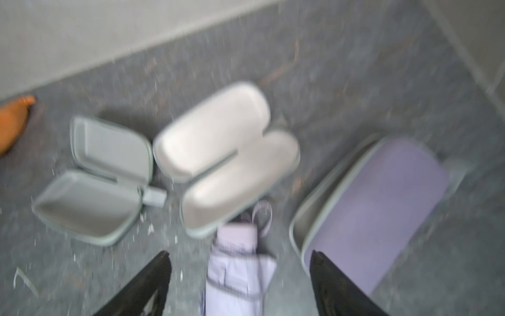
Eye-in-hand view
**What is the separation between the fingertips and the lavender sleeve? Give it in cm. Just the number.**
13.9

